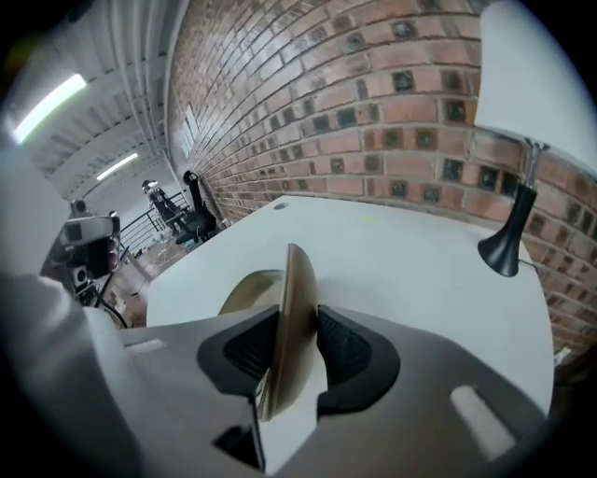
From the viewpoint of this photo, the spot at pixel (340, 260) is 24.1 cm away.
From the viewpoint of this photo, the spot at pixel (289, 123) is 38.1 cm away.
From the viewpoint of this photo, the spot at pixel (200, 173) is 140.7 cm away.
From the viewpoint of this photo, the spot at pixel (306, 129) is 36.0 cm away.
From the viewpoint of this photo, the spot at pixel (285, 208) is 47.6 cm away.
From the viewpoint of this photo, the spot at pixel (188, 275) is 29.7 cm away.
